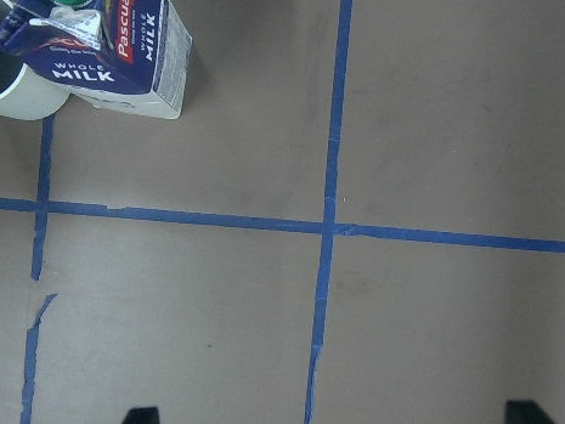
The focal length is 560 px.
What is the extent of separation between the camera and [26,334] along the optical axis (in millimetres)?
488

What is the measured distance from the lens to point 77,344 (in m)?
0.489

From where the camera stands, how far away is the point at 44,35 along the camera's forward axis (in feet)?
0.962

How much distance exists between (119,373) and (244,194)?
189 millimetres

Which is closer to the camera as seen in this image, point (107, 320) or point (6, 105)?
point (6, 105)

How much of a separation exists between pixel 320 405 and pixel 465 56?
1.081 feet

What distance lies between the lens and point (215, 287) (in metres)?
0.488

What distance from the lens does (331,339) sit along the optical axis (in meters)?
0.491

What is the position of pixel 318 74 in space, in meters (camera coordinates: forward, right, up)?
(0.481, 0.031, 0.118)

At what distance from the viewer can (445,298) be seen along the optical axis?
491mm

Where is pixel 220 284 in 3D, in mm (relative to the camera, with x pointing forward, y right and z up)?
(488, -54, -63)

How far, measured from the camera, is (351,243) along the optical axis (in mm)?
488

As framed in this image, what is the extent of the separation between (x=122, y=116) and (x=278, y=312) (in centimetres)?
21.7

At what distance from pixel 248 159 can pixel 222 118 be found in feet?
0.136

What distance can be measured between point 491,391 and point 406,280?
0.414ft

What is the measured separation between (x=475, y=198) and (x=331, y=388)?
0.685 ft

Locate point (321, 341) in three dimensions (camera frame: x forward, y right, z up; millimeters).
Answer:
(491, 34, -114)

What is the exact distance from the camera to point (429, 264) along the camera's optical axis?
49.0cm

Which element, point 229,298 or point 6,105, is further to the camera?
point 229,298

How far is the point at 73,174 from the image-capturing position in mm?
483
